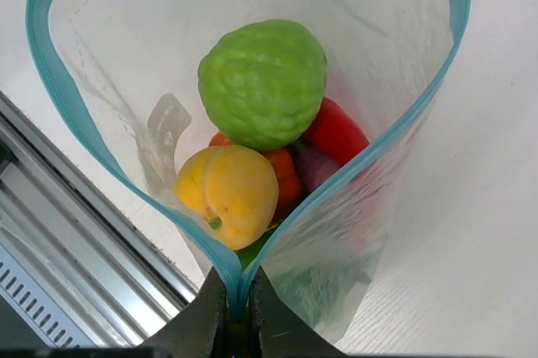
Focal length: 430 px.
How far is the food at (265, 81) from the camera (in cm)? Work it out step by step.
Real size: about 7.6 cm
Edges: (218, 128), (312, 35)
Apparent size = sqrt((312 - 218)^2 + (128 - 35)^2) = 132 px
Depth = focal length * real size / apparent size = 430 * 7.6 / 132 = 24.8 cm
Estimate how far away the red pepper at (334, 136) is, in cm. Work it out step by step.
Real size: about 2.8 cm
Edges: (323, 152), (348, 117)
Apparent size = sqrt((348 - 323)^2 + (152 - 117)^2) = 43 px
Depth = focal length * real size / apparent size = 430 * 2.8 / 43 = 28.0 cm
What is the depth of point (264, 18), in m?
0.383
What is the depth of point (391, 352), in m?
0.376
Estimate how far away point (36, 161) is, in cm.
42.1
